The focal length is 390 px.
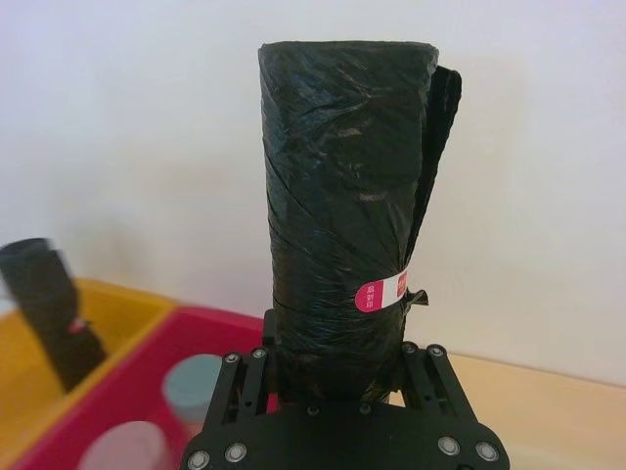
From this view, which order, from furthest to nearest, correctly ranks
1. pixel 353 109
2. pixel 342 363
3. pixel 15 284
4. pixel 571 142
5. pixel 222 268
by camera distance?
pixel 222 268
pixel 15 284
pixel 571 142
pixel 342 363
pixel 353 109

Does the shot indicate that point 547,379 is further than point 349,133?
Yes

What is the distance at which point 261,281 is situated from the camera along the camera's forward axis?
37.2 centimetres

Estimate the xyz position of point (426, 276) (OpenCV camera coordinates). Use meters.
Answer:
(0.084, 0.029, 0.275)

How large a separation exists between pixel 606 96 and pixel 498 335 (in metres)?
0.171

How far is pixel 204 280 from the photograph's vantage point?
1.355ft

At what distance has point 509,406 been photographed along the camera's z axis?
27.1cm

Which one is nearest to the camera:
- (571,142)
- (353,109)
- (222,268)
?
(353,109)

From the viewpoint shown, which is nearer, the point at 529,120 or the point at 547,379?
the point at 529,120

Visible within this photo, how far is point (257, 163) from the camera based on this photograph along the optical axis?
0.969ft

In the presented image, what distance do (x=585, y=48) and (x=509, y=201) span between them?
0.082 m

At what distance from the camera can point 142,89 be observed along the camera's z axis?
1.019ft

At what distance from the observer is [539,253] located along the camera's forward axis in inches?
9.17

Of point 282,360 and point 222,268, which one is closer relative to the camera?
point 282,360

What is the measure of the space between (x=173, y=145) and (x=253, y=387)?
25.7 centimetres

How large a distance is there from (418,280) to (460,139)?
11.0 cm

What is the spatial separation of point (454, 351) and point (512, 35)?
0.745 feet

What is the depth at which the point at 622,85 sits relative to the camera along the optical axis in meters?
0.173

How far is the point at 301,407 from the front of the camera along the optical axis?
0.112m

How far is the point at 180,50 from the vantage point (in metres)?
0.271

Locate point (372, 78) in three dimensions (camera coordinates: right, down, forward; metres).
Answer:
(0.013, -0.034, 0.082)

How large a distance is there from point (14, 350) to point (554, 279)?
490 mm

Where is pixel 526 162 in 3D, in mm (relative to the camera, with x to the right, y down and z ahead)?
(117, -40, 207)
